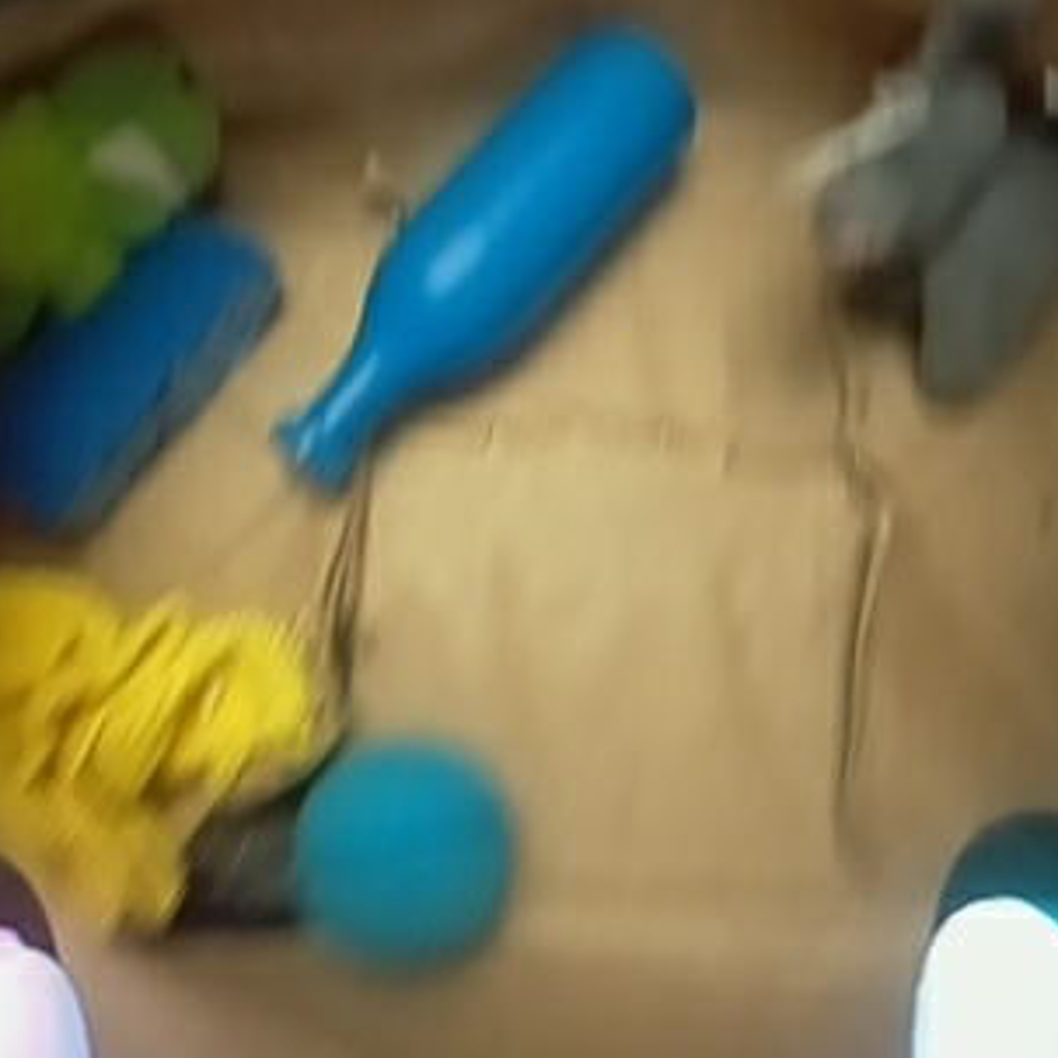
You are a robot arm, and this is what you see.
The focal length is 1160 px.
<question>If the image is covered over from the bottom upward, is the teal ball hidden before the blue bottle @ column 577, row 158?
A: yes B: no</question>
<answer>A: yes</answer>
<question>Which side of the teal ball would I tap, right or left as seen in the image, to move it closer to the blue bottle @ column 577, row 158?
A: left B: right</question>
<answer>A: left</answer>
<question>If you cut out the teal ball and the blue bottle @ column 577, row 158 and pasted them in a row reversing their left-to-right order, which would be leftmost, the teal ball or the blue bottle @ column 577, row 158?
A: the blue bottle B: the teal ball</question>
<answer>A: the blue bottle</answer>
